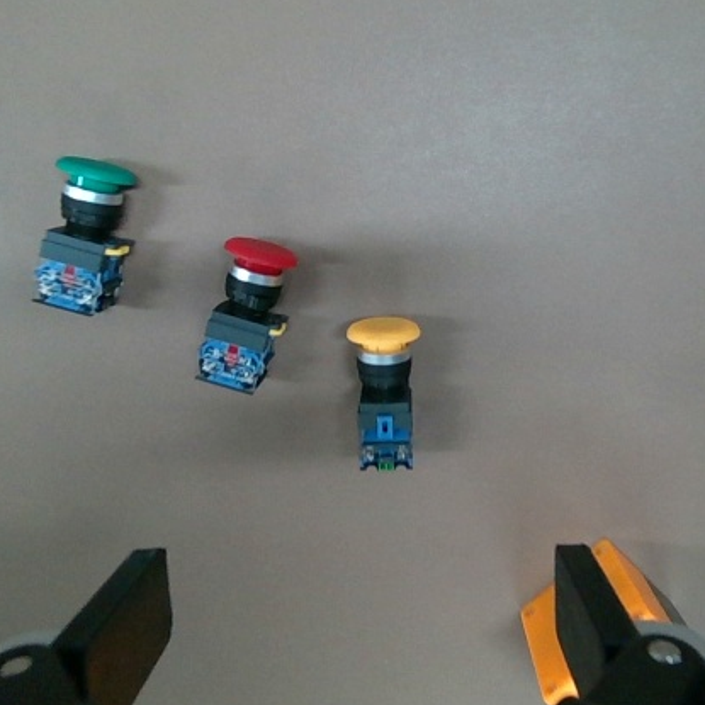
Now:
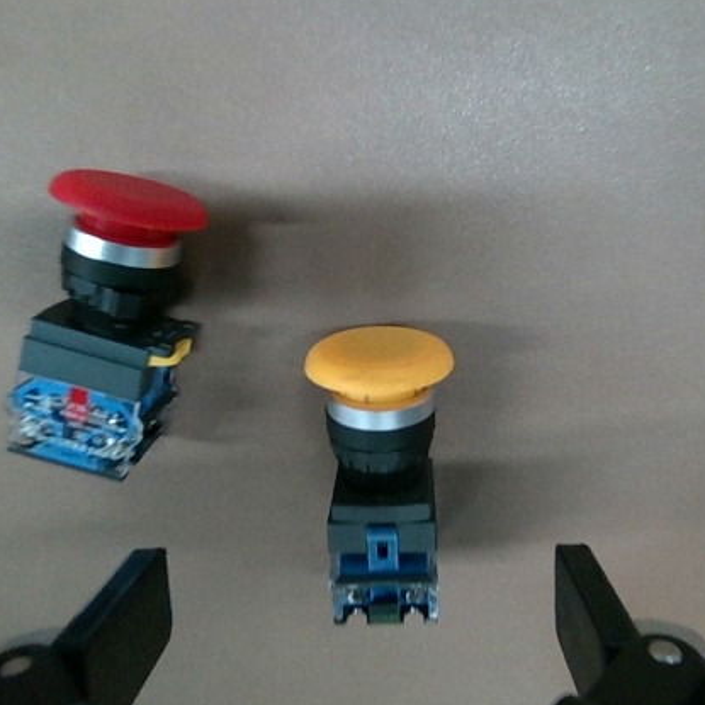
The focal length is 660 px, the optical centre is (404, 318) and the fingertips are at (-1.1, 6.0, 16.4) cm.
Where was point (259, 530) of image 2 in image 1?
[317, 429]
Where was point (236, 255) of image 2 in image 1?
[308, 280]
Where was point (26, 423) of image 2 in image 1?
[205, 364]
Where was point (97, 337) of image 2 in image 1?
[243, 319]
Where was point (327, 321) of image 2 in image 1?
[355, 315]
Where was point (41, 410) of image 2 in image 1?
[213, 357]
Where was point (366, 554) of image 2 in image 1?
[376, 430]
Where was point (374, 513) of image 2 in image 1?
[380, 407]
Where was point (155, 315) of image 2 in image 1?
[268, 310]
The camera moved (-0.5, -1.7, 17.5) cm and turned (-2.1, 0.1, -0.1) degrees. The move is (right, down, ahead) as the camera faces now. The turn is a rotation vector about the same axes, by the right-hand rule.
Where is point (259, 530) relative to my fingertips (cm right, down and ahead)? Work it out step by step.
In image 1: (317, 429)
Lens distortion: small
Without the rotation = (317, 429) rotated by (2.1, -0.1, 0.1) degrees = (316, 404)
Shift in y = 404 - 530 = -126 px
Pixels from centre = 404 - 318 = 86 px
Depth = (focal length * move down - pixels from centre * move ahead) / shift = (660 * (-1.7) - 86 * 17.5) / (-126) = (-1122 - 1505) / (-126) = -2627 / (-126) = 20.8 cm
Right of the camera = (x - centre x) * depth / focal length = (259 - 404) * 20.8 / 660 = -4.6 cm
Down from the camera = (y - centre y) * depth / focal length = (530 - 318) * 20.8 / 660 = 6.7 cm
From the fingertips = (right, down, depth) - fingertips = (-4.6, 6.7, 20.8) - (-1.1, 6.0, 16.4) = (-3.5, 0.7, 4.4) cm
Is that point where the fingertips would close? no
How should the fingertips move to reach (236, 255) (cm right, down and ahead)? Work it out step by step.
In image 1: (308, 280)
Lens distortion: small
Without the rotation = (308, 280) rotated by (2.1, -0.1, 0.1) degrees = (307, 255)
Shift in x = 307 - 236 = 71 px
Pixels from centre = 307 - 404 = -97 px
Depth = (focal length * move right - pixels from centre * move ahead) / shift = (660 * (-0.5) - (-97) * 17.5) / 71 = (-330 - (-1697.5)) / 71 = 1367.5 / 71 = 19.3 cm
Right of the camera = (x - centre x) * depth / focal length = (236 - 404) * 19.3 / 660 = -4.9 cm
Down from the camera = (y - centre y) * depth / focal length = (255 - 318) * 19.3 / 660 = -1.8 cm
From the fingertips = (right, down, depth) - fingertips = (-4.9, -1.8, 19.3) - (-1.1, 6.0, 16.4) = (-3.8, -7.8, 2.9) cm
Is that point where the fingertips would close? no
